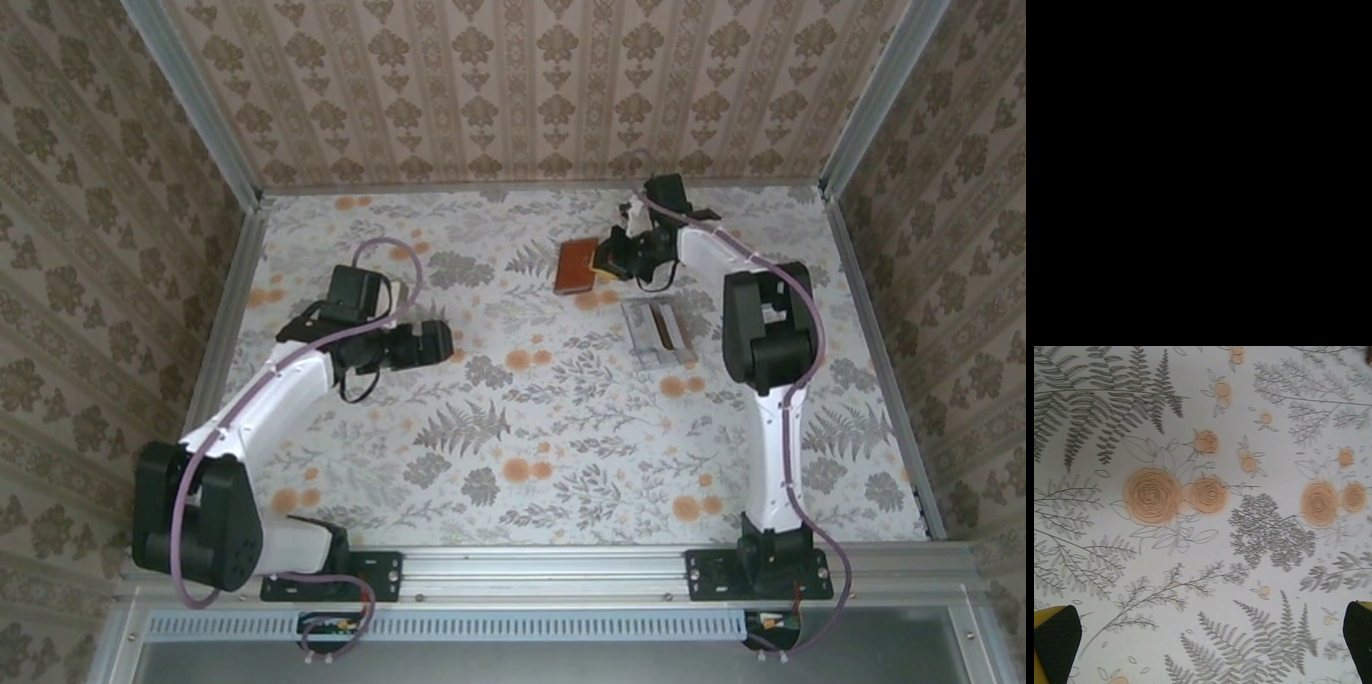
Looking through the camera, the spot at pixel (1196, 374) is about 0.205 meters away.
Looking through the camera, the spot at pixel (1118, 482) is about 0.185 meters away.
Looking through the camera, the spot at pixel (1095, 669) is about 0.178 meters away.
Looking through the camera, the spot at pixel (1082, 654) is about 0.176 meters away.
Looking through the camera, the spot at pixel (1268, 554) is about 0.223 meters away.
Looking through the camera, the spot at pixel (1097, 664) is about 0.178 meters away.
